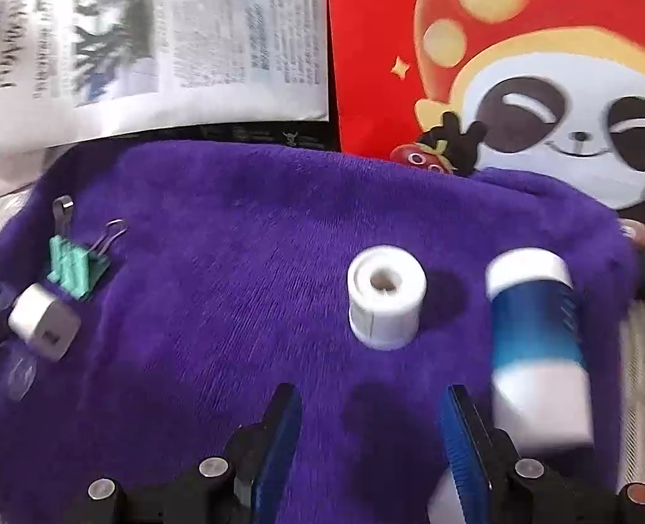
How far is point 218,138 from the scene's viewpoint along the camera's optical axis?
0.201 m

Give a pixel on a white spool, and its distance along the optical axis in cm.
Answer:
(387, 297), 13.6 cm

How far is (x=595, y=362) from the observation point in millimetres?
114

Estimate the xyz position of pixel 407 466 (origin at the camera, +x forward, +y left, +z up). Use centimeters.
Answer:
(12.6, -3.0, -7.5)

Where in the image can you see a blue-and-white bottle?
(536, 347)

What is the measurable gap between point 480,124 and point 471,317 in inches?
3.31

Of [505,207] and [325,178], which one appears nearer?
[505,207]

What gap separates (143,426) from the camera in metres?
0.145

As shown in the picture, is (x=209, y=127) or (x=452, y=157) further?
(x=209, y=127)

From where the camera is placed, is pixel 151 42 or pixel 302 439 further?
pixel 151 42

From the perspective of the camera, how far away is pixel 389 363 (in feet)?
0.493

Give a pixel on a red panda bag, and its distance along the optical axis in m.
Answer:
[583,27], 0.099 m

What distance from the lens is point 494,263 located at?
146 millimetres

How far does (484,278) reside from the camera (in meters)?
0.163

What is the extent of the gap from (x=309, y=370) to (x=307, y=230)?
7.0 centimetres

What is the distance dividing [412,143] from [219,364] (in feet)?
0.433

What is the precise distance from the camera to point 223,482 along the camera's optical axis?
7.1cm

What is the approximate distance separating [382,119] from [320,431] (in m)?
0.138

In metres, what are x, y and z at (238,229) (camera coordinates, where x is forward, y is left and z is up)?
(0.198, 0.044, 0.017)

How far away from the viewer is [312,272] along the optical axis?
0.179 meters

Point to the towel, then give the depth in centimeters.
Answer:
(213, 259), 19.1 centimeters
